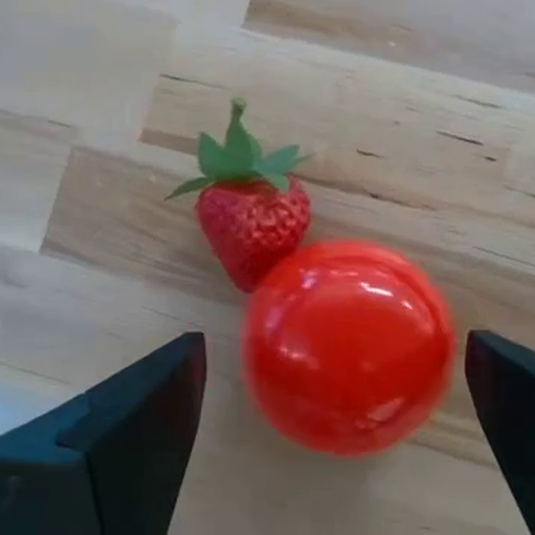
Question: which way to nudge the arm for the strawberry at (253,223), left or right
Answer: left

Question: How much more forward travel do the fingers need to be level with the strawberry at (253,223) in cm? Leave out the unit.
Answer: 2.4

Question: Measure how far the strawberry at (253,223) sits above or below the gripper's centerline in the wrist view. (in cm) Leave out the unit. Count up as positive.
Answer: 2.3

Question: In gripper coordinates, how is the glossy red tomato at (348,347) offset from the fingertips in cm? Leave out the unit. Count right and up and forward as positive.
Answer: [0.1, 0.3, -0.4]

